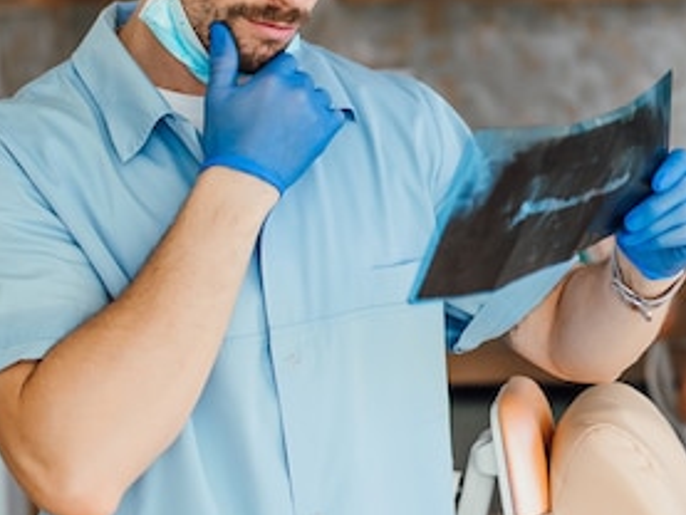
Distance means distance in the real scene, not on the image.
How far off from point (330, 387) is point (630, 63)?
561 centimetres

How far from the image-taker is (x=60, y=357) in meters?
1.30

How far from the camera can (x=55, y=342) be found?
4.41ft

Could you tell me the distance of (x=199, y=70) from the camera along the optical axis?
1.49 m

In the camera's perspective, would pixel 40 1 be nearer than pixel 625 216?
No

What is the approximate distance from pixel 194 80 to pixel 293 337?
246 mm

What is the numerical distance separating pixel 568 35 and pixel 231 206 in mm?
5711

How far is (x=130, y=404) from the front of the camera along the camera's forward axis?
1287 mm

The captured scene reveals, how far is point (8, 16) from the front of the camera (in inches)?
237

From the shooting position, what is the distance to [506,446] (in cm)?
170

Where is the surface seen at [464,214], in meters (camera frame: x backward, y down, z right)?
(-1.38, -0.03, 0.10)

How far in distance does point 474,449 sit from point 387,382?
10.9 inches

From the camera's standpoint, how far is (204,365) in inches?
51.8

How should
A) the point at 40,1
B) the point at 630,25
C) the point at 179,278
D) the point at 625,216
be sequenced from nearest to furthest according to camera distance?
the point at 179,278, the point at 625,216, the point at 40,1, the point at 630,25

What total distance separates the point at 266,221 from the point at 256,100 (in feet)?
0.48

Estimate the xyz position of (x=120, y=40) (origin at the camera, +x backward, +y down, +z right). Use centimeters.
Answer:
(-154, -19, -19)

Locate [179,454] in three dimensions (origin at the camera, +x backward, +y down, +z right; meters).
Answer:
(-1.44, 0.16, -0.13)

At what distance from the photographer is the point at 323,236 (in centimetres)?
150

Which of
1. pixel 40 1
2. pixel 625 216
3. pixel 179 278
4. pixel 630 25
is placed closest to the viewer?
pixel 179 278

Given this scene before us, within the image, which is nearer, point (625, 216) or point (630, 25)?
point (625, 216)

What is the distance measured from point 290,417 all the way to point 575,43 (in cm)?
561

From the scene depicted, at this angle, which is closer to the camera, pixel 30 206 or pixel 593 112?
pixel 30 206

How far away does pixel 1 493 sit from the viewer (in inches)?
120
